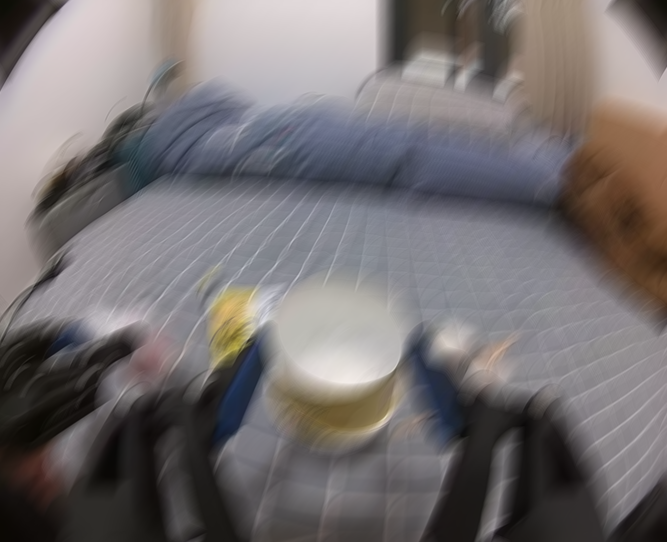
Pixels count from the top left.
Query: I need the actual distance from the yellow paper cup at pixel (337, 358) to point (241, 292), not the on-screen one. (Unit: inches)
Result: Around 11.2 in
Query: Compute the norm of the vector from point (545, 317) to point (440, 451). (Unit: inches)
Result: Around 11.0 in
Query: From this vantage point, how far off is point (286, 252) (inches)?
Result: Around 17.7 in
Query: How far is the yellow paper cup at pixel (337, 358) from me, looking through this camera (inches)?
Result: Around 3.9 in
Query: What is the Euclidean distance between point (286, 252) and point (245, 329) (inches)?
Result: Around 7.7 in
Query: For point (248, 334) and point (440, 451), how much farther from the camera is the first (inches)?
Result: Around 4.1 in
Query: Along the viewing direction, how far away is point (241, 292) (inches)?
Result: Around 13.7 in
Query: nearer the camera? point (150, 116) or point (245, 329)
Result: Point (245, 329)
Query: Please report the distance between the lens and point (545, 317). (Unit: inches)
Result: Around 11.9 in
